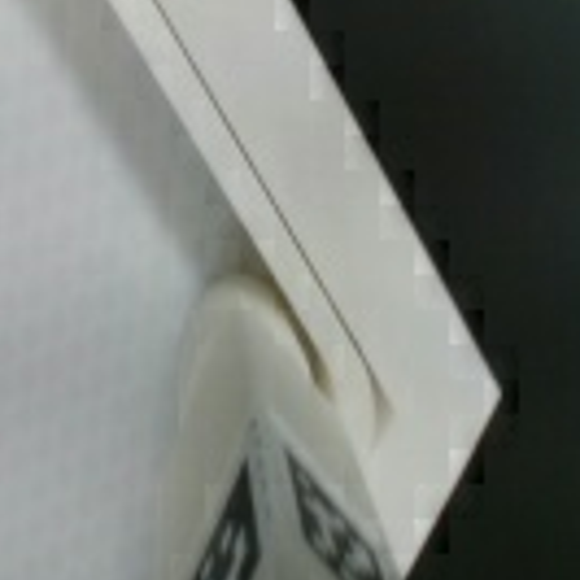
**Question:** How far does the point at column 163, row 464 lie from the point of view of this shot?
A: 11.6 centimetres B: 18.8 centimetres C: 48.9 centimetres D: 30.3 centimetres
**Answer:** B

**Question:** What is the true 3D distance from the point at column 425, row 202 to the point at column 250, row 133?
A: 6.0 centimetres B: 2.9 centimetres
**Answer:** A

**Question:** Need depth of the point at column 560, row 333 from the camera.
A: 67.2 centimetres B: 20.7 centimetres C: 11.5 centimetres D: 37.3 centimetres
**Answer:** B

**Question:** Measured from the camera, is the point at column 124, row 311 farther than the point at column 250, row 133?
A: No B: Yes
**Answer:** B

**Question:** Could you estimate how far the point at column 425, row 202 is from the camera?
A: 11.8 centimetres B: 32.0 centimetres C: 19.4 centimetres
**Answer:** C

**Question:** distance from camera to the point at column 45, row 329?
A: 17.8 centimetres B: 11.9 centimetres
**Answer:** A

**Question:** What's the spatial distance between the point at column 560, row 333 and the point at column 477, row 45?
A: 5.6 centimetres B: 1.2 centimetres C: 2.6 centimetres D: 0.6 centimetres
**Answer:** A

